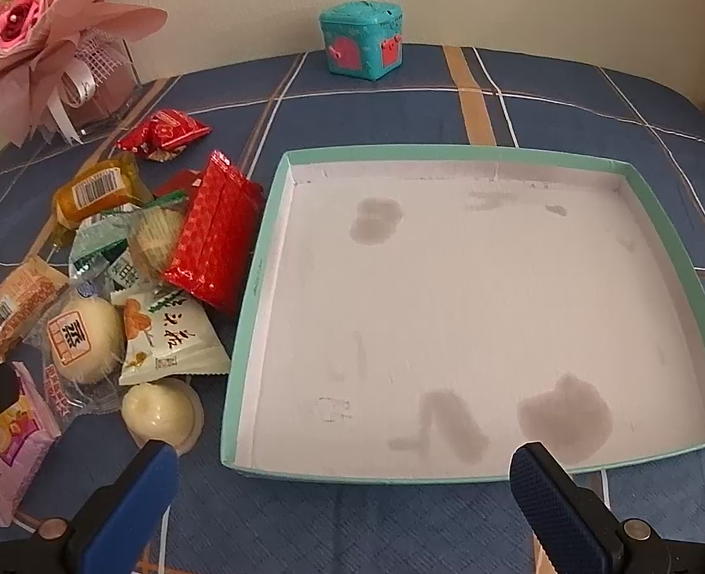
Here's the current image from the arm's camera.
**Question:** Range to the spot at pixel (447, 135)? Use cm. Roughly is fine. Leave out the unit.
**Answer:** 34

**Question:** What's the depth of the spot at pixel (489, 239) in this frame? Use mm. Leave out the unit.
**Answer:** 265

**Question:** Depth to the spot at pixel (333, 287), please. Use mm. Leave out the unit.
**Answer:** 250

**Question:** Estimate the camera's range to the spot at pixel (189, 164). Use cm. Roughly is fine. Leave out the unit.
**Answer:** 36

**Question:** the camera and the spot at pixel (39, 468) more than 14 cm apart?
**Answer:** yes

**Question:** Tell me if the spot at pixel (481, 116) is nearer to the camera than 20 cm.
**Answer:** no

